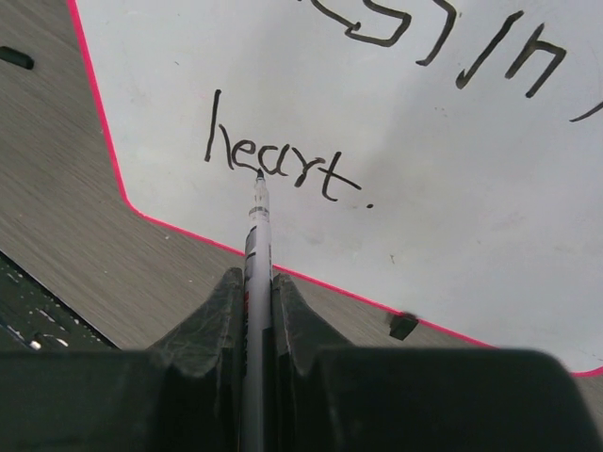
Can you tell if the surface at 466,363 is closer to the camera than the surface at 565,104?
Yes.

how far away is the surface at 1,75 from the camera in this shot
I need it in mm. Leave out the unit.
408

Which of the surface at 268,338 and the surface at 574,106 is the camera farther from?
surface at 574,106

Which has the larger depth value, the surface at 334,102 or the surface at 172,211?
surface at 172,211

